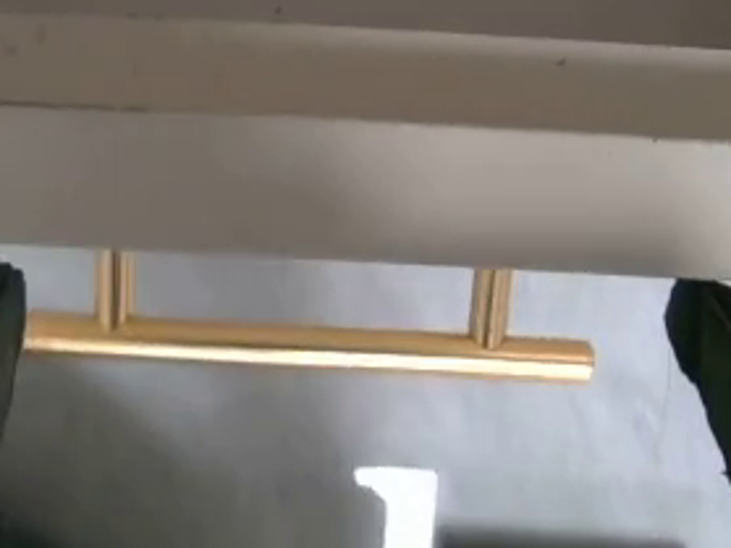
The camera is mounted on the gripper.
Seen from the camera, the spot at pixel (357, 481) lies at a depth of 68.5 cm.
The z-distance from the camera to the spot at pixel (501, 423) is 69.3 cm.
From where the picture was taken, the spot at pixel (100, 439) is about 66.3 cm away.
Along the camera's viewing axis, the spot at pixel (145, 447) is 66.8 cm out.
